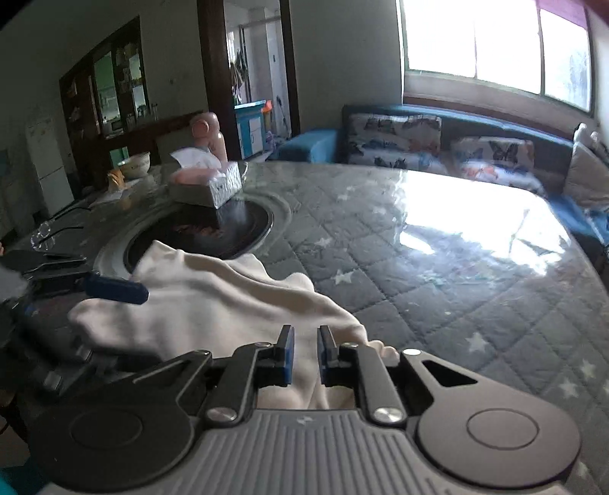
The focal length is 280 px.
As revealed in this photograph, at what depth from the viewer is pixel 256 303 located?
223 mm

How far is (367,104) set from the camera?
1742 millimetres

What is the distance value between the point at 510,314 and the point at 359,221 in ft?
0.767

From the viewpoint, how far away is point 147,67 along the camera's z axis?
2071mm

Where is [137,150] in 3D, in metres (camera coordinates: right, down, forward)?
(-1.596, -1.086, 2.212)

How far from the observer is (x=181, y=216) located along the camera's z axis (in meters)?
0.460

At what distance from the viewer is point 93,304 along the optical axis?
0.740 ft

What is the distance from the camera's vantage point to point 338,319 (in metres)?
0.206

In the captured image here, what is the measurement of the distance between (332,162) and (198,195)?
128.7 cm

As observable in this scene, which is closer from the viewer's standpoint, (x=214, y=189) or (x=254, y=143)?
(x=214, y=189)

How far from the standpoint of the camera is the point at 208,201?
0.467m

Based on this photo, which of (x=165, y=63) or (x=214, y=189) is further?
(x=165, y=63)

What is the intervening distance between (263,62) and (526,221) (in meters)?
4.448

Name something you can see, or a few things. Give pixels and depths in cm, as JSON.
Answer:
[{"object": "cloth", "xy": [213, 304], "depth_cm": 22.4}, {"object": "tissue box", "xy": [209, 188], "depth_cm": 44.5}, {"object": "inset", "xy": [236, 224], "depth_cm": 41.2}]

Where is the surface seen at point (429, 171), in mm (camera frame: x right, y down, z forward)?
(716, -527, 1448)

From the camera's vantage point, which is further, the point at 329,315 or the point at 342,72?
the point at 342,72

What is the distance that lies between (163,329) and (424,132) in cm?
178.9

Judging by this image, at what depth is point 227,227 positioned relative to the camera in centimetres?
40.8
